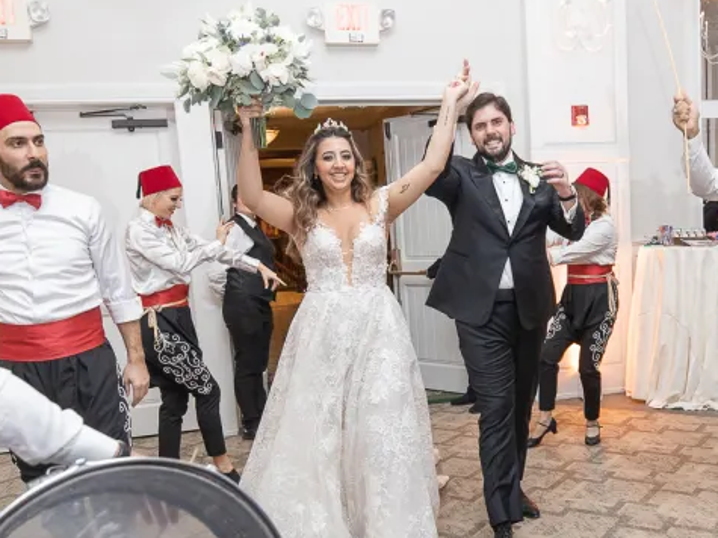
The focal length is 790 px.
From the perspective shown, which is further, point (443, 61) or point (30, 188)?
point (443, 61)

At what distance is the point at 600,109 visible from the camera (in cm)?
544

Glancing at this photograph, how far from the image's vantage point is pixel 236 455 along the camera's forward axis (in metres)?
4.74

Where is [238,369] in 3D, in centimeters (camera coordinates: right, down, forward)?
(-71, 62, 495)

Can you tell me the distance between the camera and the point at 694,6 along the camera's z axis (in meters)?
5.71

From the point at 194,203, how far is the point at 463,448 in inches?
90.4

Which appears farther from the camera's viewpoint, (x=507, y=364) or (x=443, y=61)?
(x=443, y=61)

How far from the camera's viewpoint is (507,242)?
2.95 metres

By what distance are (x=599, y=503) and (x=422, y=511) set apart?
1.08 meters

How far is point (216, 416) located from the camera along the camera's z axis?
4.23m

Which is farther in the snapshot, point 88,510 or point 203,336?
point 203,336

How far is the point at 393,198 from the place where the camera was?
9.96 feet

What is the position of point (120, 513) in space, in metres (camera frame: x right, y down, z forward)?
(-0.29, 0.30, 1.01)

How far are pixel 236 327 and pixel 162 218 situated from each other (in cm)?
78

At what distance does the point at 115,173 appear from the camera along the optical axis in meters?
5.28

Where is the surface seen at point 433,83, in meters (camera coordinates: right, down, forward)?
(0.52, -1.25, 5.42)

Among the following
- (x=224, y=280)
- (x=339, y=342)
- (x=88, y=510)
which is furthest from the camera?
(x=224, y=280)

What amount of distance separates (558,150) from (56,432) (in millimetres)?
4735

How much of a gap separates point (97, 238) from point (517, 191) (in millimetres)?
1567

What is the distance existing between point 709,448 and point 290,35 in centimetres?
309

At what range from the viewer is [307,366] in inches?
113

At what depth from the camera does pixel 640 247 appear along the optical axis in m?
5.50

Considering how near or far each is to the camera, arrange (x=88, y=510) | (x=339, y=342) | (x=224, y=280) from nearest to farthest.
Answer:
(x=88, y=510) < (x=339, y=342) < (x=224, y=280)
